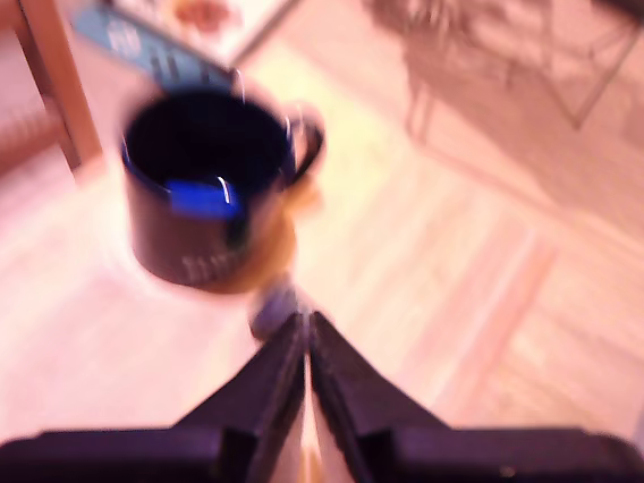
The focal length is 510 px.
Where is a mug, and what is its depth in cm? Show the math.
Pixel: (209, 159)
Endpoints: (138, 259), (251, 101)
Apparent span = sqrt((251 - 138)**2 + (259 - 101)**2) = 194 px
Real span ~ 10.8 cm
Depth = focal length * real span / apparent span = 510 * 10.8 / 194 = 28.4 cm
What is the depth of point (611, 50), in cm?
171.8
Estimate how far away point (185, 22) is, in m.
1.356
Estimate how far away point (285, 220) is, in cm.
33.5
